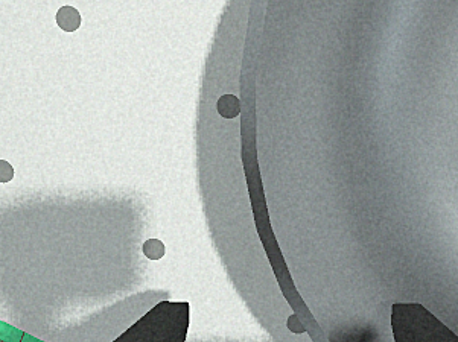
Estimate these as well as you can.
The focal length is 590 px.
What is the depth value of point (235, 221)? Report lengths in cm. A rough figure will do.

Around 17cm.

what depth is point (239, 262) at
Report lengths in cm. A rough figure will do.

That's 17cm.

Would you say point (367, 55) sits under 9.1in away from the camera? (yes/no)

yes

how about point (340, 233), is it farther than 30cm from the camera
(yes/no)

no

